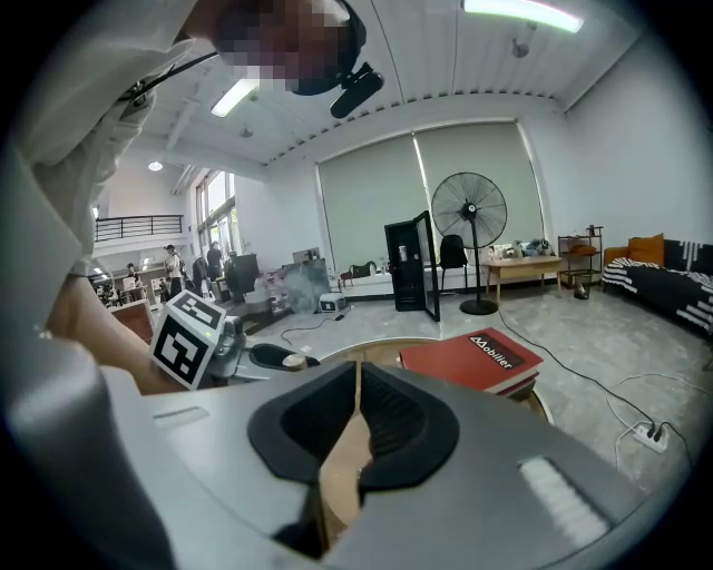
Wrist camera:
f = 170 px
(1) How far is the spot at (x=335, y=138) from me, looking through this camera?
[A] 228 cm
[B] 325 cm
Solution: A
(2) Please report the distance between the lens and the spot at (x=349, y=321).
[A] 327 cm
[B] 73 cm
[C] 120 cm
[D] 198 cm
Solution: D
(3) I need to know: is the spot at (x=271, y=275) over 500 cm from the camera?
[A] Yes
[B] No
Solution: B
